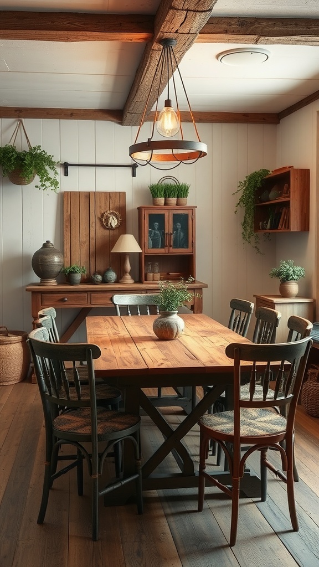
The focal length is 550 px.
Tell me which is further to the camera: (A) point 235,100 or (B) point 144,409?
(A) point 235,100

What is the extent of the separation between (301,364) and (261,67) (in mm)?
2758

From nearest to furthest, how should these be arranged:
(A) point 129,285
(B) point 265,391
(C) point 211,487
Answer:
(B) point 265,391 < (C) point 211,487 < (A) point 129,285

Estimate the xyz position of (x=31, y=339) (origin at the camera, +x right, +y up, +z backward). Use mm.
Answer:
(-593, -261, -2561)

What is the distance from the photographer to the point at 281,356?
7.82 feet

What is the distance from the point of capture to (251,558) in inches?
91.9

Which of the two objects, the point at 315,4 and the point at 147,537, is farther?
the point at 315,4

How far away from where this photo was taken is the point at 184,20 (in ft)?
9.70

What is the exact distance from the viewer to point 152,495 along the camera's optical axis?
2959 millimetres

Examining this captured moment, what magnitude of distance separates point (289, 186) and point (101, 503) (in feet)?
11.7

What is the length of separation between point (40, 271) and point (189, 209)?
165cm

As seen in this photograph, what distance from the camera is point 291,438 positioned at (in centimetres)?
255

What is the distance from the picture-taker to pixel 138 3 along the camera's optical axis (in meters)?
3.16

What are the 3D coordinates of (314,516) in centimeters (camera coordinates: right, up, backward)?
(76, -114, -269)

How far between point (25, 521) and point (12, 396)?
2294 mm

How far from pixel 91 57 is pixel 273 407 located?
9.19 ft

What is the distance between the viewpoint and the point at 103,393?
324 cm

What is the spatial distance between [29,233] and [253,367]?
3.93 m

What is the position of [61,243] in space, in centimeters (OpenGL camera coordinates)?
(-105, 42, -588)

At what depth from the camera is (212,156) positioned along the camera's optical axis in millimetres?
6094

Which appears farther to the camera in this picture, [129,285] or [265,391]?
[129,285]

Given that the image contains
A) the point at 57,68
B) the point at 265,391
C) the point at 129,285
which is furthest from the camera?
the point at 129,285

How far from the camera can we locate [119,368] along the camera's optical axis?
2.56 meters
